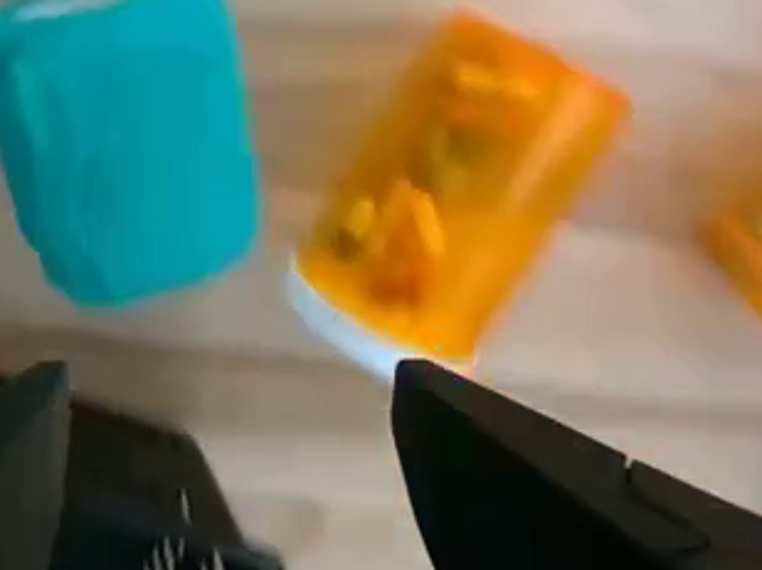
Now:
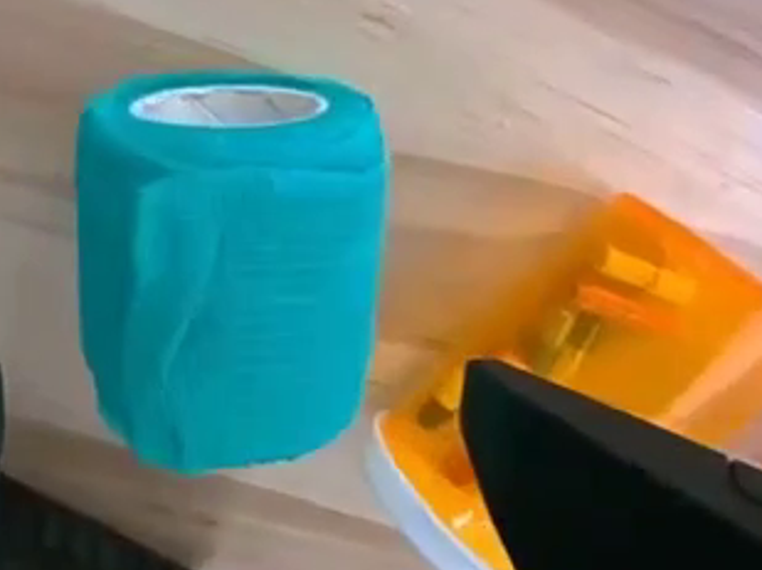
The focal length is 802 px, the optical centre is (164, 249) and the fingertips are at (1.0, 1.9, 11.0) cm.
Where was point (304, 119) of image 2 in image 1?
out of view
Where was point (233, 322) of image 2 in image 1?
[121, 167]
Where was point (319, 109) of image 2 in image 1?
out of view
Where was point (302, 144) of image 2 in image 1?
[145, 7]
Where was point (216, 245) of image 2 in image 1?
[85, 99]
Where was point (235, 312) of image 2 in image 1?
[121, 158]
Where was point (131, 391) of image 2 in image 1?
[58, 244]
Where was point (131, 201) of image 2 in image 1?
[14, 83]
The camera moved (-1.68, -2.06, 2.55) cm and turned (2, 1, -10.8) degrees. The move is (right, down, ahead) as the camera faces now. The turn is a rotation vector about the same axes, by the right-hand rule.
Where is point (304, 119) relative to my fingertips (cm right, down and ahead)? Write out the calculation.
Match in image 1: out of view, so can't triangulate
Estimated depth: about 11.8 cm
Right of the camera = (x - centre x) * depth / focal length = (304 - 164) * 11.8 / 802 = 2.1 cm
Down from the camera = (y - centre y) * depth / focal length = (119 - 249) * 11.8 / 802 = -1.9 cm
Offset = (right, down, depth) - fingertips = (2.1, -1.9, 11.8) - (1.0, 1.9, 11.0) = (1.1, -3.8, 0.8) cm
Would closing now pinch that exact spot? no
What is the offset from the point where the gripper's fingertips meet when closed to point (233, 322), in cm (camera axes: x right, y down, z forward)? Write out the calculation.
Match in image 1: (121, 167)
Lens distortion: small
Corrected for the turn = (121, 167) rotated by (-2, -1, 10.8) degrees = (121, 187)
Shift in y = 187 - 322 = -135 px
Pixels from centre = 187 - 249 = -62 px
Depth = (focal length * move down - pixels from centre * move ahead) / shift = (802 * (-2.06) - (-62) * 2.55) / (-135) = (-1652.12 - (-158.1)) / (-135) = -1494.02 / (-135) = 11.1 cm
Right of the camera = (x - centre x) * depth / focal length = (233 - 164) * 11.1 / 802 = 1.0 cm
Down from the camera = (y - centre y) * depth / focal length = (322 - 249) * 11.1 / 802 = 1.0 cm
Offset = (right, down, depth) - fingertips = (1.0, 1.0, 11.1) - (1.0, 1.9, 11.0) = (0.0, -0.9, 0.1) cm
Would closing now pinch that exact spot? yes
